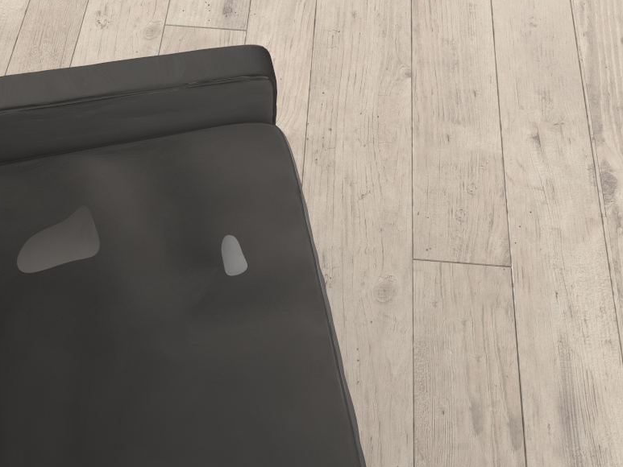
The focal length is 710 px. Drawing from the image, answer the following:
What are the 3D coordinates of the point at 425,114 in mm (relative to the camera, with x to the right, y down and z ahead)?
(282, -294, 1754)

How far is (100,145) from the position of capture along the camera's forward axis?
1.14 m

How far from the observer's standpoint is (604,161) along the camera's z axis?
67.7 inches

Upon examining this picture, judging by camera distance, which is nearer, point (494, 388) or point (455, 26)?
point (494, 388)

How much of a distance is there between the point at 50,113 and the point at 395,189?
2.81 feet

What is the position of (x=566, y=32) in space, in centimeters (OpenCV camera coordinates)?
(68, -53, 189)

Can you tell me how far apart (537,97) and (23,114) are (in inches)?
49.7

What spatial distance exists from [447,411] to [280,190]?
2.14 ft

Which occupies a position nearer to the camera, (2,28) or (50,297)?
(50,297)

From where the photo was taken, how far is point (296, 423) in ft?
3.01

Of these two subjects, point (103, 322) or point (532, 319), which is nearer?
point (103, 322)

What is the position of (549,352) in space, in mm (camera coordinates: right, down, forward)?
(494, 246, 1515)

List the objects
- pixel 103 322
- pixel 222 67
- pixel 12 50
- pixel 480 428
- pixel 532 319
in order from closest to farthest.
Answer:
pixel 103 322, pixel 222 67, pixel 480 428, pixel 532 319, pixel 12 50

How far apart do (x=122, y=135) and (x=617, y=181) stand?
1172 millimetres

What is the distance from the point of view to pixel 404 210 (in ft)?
5.38

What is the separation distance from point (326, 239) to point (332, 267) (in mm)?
69

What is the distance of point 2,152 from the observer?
110 cm

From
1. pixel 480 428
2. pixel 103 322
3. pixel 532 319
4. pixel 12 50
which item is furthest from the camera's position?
pixel 12 50

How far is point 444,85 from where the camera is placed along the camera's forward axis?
1.79 m

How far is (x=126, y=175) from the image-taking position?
1.07 meters

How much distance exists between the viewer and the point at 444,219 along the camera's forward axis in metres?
1.63

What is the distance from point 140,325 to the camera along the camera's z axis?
0.95 meters

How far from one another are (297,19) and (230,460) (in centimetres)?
129
